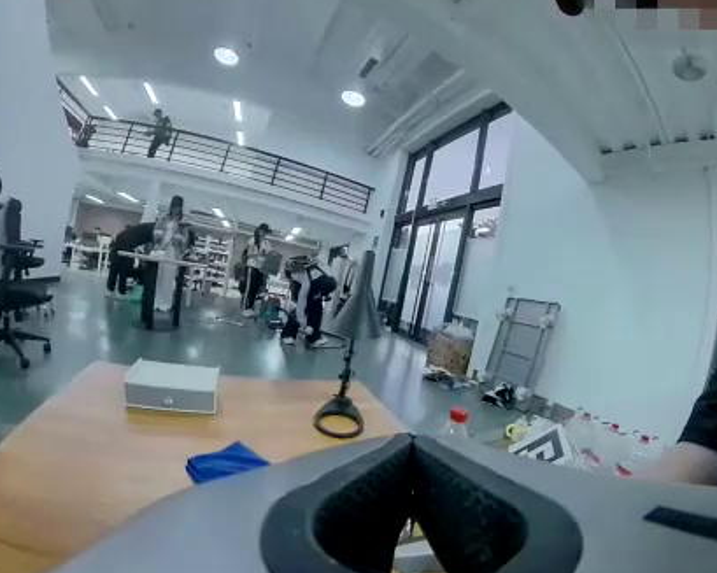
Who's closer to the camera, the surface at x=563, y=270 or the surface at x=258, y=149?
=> the surface at x=563, y=270
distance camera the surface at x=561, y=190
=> I'd say 2.21 m.
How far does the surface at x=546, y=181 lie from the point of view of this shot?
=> Depth: 2.41 m.
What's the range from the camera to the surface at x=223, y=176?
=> 5.01 m or so.
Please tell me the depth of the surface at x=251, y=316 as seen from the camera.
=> It's 3.99 m away.
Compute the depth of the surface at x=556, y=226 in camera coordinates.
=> 2.22 m.
